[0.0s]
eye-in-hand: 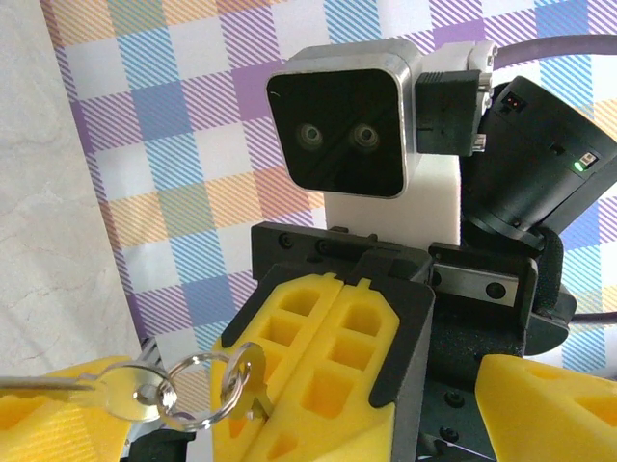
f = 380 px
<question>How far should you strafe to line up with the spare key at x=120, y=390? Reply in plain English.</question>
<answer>Relative to the jaws, the side-to-side position of the spare key at x=120, y=390 is 39mm left.</answer>
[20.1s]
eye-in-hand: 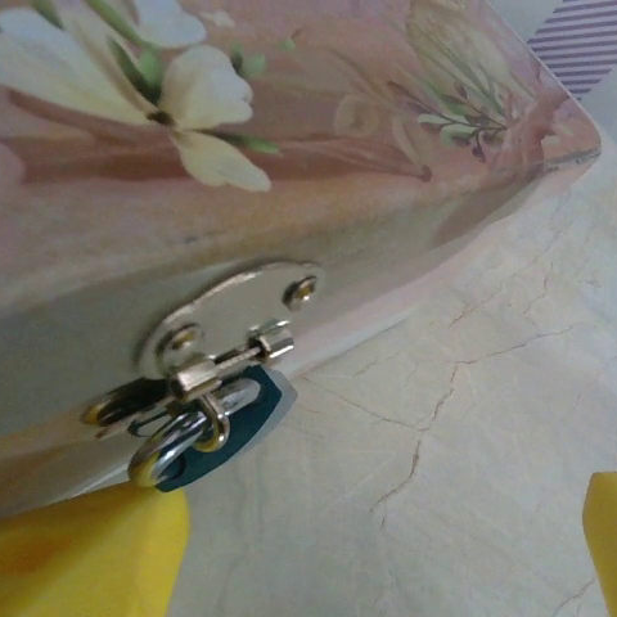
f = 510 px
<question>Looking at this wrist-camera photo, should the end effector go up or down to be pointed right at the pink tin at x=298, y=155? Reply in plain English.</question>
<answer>Judging by the wrist camera, the tool tip reaches alignment with the pink tin at x=298, y=155 by moving up.</answer>
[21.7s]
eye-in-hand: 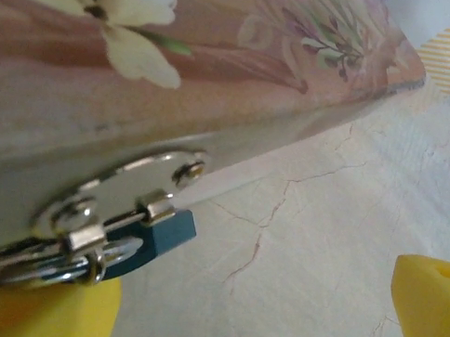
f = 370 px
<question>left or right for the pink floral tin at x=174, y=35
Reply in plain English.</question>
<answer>To grasp the pink floral tin at x=174, y=35, the jaws have to slide left.</answer>
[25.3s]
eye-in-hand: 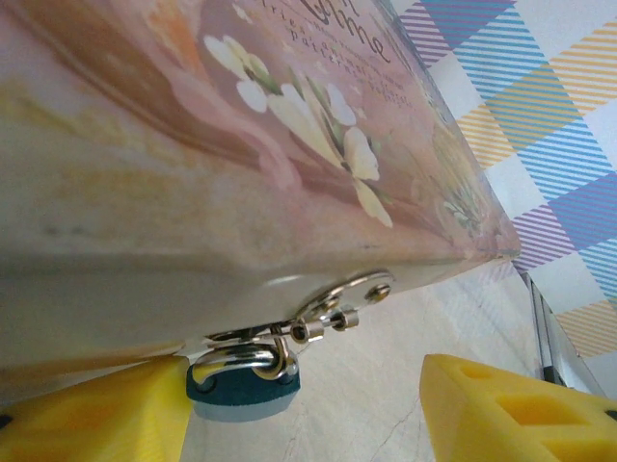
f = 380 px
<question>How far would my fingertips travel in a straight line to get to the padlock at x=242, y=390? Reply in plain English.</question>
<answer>Distance from the claw tips to the padlock at x=242, y=390 is estimated at 19mm.</answer>
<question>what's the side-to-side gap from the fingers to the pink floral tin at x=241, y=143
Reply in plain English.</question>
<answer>The horizontal offset in the image from the tool tip to the pink floral tin at x=241, y=143 is 10mm left.</answer>
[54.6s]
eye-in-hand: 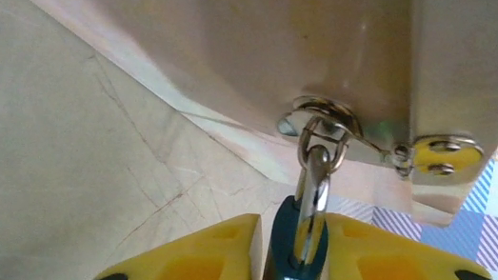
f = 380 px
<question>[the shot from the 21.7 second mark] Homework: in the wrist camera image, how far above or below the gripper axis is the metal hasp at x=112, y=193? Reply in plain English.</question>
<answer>In the end effector's frame, the metal hasp at x=112, y=193's up/down displacement from the approach line is 39mm up.</answer>
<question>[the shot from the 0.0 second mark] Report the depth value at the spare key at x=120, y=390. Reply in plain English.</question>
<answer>The camera depth at the spare key at x=120, y=390 is 79mm.</answer>
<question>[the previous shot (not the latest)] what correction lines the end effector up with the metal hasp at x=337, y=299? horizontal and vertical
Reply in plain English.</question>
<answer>To aim the arm at the metal hasp at x=337, y=299, jog it 6mm right and 27mm up.</answer>
